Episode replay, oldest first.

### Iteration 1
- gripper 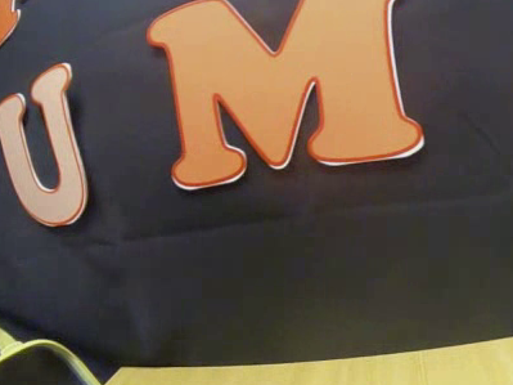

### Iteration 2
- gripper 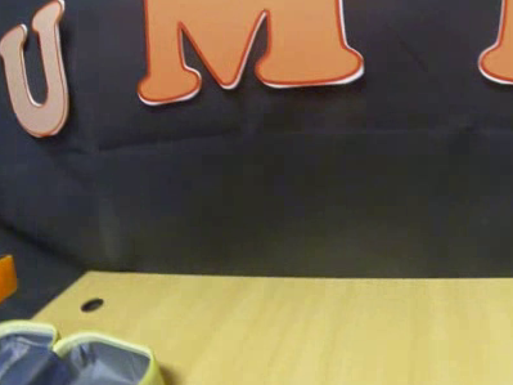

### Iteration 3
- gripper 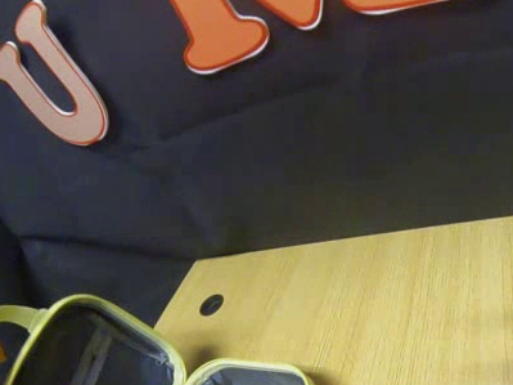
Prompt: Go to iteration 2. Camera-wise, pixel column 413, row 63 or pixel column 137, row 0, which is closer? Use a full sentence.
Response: Between pixel column 137, row 0 and pixel column 413, row 63, the nearer to the camera turns out to be pixel column 413, row 63.

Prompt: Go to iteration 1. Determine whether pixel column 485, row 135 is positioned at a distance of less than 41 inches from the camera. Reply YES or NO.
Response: YES

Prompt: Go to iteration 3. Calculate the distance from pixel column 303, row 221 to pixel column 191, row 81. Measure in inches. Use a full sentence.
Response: A straight line from pixel column 303, row 221 to pixel column 191, row 81 would be 12.5 inches long.

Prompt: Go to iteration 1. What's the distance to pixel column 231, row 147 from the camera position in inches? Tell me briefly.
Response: The depth of pixel column 231, row 147 is 23.5 inches.

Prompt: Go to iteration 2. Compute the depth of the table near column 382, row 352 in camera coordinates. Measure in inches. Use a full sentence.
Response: The photo places the table near column 382, row 352 at a depth of 20.2 inches.

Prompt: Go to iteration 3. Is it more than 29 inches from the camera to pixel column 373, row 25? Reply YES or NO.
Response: NO

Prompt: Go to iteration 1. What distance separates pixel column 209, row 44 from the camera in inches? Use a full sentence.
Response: The camera sees pixel column 209, row 44 at a depth of 22.2 inches.

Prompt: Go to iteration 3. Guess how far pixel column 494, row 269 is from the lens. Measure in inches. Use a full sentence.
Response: The camera is separated from pixel column 494, row 269 by 18.9 inches.

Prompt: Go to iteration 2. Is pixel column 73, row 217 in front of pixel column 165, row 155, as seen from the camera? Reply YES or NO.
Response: NO

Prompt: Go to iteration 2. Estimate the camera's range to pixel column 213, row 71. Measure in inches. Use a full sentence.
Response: Looking through the camera, pixel column 213, row 71 is about 24.4 inches away.

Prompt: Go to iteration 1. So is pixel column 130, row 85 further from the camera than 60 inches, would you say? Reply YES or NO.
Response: NO

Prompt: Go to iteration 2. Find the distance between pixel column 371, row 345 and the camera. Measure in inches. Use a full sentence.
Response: The distance between the lens and pixel column 371, row 345 is 20.9 inches.

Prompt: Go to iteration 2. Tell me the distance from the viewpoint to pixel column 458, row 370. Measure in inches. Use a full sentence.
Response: The distance from the camera to pixel column 458, row 370 is 17.2 inches.

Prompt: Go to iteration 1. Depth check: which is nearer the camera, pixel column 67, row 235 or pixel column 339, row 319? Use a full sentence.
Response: In the comparison between pixel column 67, row 235 and pixel column 339, row 319, the closer to the camera is pixel column 339, row 319.

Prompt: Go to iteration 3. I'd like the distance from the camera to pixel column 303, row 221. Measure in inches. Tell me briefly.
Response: Pixel column 303, row 221 sits 27.1 inches from the camera.

